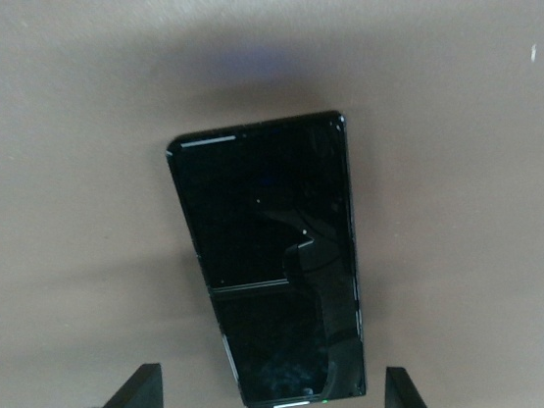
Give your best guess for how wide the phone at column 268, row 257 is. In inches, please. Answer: approx. 2.7 in
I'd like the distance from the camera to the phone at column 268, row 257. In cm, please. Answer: approx. 16.7 cm
